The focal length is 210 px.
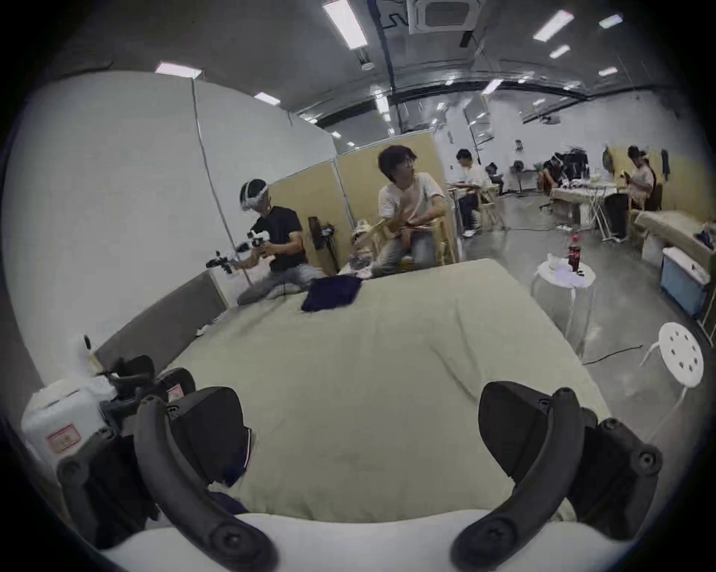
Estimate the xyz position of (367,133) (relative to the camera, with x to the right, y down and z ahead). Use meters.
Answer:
(0.299, -4.841, 5.573)

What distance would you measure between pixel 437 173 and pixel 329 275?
4.925 feet

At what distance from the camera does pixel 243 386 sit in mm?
668

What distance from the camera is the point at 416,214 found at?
141.7 centimetres

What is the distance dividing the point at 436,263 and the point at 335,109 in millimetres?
6827

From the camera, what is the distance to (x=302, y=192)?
6.730 feet

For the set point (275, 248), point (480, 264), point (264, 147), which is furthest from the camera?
point (264, 147)

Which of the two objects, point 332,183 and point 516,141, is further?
point 516,141

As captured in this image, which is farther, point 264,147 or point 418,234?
point 264,147

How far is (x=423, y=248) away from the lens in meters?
1.336

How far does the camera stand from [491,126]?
4707 millimetres

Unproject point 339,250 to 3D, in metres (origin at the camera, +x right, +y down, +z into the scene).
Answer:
(-0.200, -0.379, 2.226)

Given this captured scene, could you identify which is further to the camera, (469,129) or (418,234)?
(469,129)

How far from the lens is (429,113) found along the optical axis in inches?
198.16

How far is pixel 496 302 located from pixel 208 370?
130.1 cm

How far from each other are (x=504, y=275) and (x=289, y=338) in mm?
1017

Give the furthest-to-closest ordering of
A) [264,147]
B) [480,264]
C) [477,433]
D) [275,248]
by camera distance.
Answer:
[264,147]
[275,248]
[480,264]
[477,433]

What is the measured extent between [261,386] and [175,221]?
154.9 cm

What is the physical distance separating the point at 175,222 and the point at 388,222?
1.721 metres

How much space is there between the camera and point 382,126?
5.406 m

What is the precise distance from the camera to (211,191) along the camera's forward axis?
1601 millimetres

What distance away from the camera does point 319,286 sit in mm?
1170

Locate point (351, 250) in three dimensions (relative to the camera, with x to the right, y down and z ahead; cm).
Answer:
(-6.9, -38.0, 221.5)
